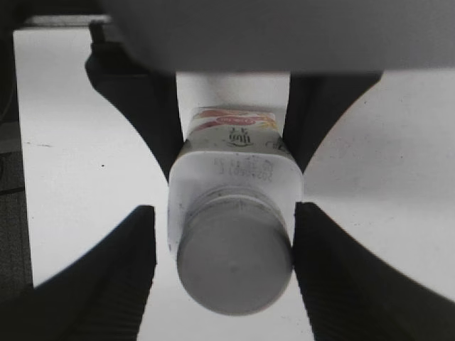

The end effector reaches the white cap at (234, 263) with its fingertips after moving 0.003 meters right, 0.007 meters down and 0.009 meters back.
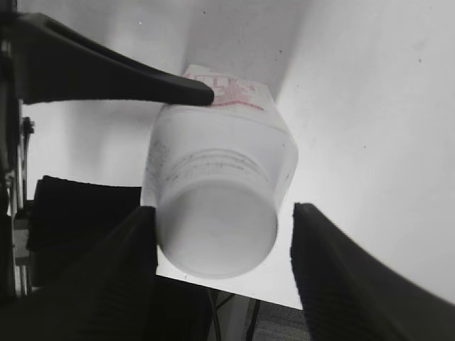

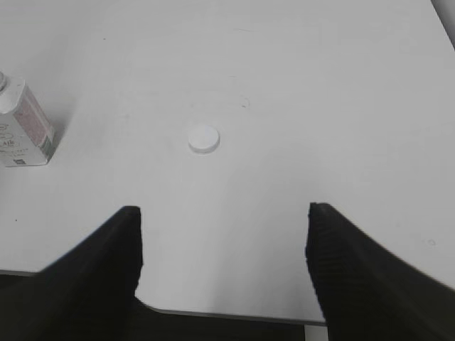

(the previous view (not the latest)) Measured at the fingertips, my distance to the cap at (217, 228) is 0.015 meters.
